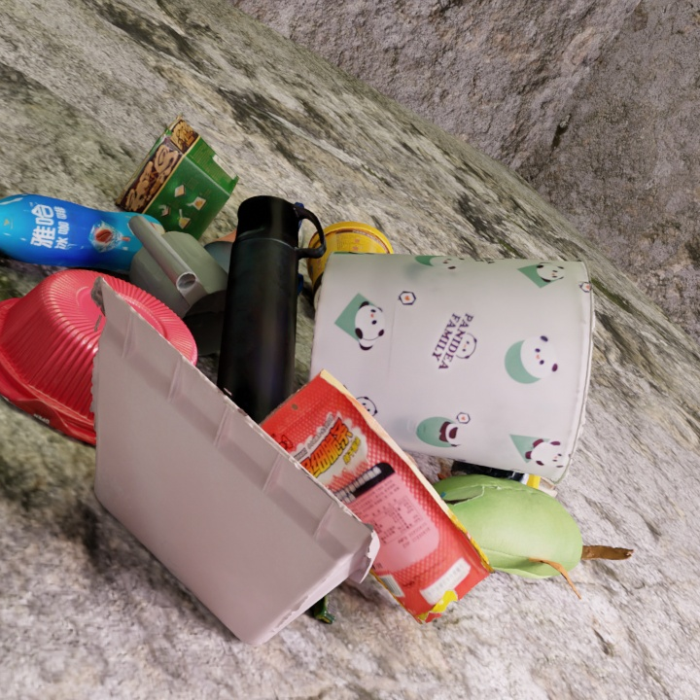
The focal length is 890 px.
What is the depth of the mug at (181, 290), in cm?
87.2
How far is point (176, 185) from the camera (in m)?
1.03
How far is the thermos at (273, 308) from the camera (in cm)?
81.4
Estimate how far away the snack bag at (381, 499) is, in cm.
71.0
